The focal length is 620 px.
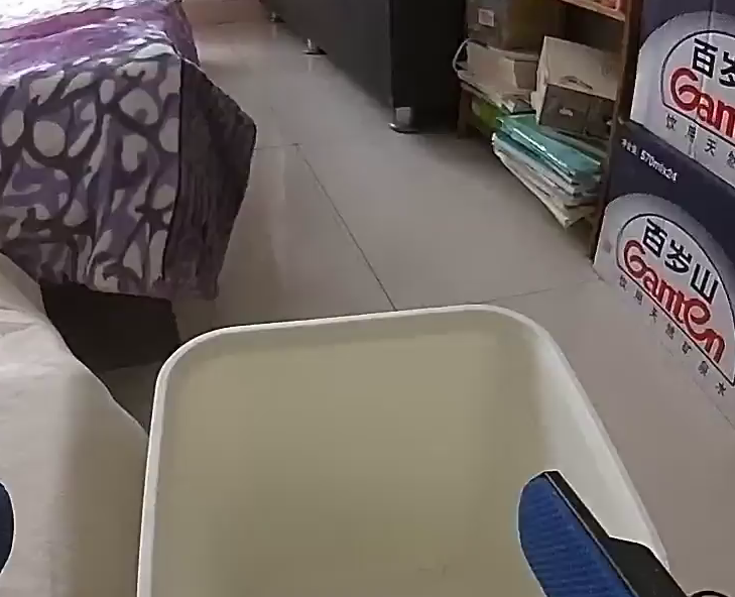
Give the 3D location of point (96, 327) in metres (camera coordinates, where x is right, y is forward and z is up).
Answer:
(-0.309, 0.664, -0.033)

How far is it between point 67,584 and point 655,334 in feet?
2.484

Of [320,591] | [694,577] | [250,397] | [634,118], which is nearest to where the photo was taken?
[250,397]

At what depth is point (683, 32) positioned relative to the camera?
0.621m

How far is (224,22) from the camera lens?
2293 millimetres

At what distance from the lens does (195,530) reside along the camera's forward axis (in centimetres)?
31.7

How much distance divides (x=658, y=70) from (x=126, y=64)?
617mm

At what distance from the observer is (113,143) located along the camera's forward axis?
19.84 inches

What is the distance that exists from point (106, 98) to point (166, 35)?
20.3 cm

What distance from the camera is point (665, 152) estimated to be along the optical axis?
69.6 cm

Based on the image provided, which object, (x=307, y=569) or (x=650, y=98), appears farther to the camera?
(x=650, y=98)

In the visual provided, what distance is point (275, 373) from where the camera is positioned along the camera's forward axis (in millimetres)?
360

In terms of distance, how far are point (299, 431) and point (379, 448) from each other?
0.192 feet

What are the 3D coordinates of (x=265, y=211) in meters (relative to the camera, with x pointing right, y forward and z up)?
(-0.167, 1.017, 0.145)

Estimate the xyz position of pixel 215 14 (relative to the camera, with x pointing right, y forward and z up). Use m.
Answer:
(-0.584, 2.289, 1.160)

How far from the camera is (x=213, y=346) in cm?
34.3

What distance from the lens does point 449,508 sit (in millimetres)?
451

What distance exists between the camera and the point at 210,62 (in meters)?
1.805

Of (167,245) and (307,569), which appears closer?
(307,569)

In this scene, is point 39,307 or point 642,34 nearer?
point 39,307

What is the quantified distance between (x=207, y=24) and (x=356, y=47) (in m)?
1.217

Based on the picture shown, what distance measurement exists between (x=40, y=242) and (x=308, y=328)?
318mm

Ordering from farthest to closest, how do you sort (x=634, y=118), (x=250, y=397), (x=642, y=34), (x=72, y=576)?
(x=634, y=118), (x=642, y=34), (x=250, y=397), (x=72, y=576)
